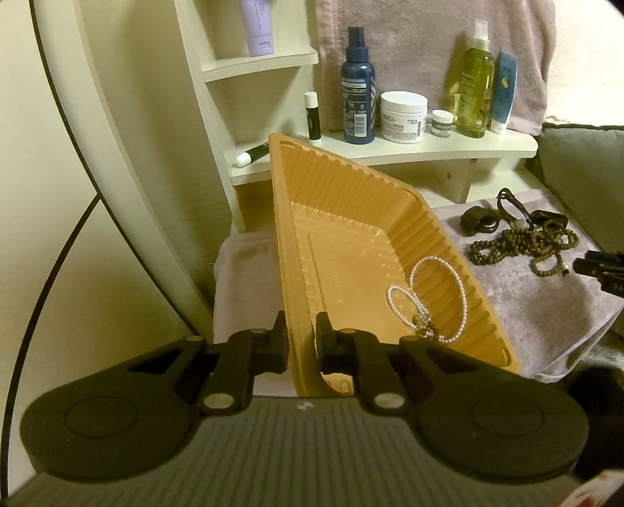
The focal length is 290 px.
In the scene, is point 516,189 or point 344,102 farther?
point 516,189

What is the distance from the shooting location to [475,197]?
1.400 feet

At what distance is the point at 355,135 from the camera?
0.352 meters

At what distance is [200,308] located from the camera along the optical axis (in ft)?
2.004

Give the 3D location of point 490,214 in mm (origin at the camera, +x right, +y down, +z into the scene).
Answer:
(268, -48, 364)

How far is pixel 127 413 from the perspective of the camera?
0.048 metres

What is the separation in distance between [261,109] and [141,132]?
0.619 feet

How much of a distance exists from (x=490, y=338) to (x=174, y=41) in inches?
18.94

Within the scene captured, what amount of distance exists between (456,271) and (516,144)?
0.283 m

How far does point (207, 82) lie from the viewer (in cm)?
25.8

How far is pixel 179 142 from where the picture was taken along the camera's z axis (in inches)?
15.53

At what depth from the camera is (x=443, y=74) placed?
336mm

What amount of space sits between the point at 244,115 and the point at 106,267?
0.988 feet

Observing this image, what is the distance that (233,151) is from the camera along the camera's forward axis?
1.192 feet

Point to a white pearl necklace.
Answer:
(429, 300)

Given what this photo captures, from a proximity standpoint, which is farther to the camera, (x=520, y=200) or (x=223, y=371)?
(x=520, y=200)

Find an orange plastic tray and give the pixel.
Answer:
(304, 273)

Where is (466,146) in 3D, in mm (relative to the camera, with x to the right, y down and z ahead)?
(225, -143, 350)

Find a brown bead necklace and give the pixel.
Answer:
[527,246]

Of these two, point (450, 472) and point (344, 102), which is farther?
point (344, 102)

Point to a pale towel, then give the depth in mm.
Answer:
[546, 312], 260 mm

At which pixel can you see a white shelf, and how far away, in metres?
(390, 152), 0.344 metres
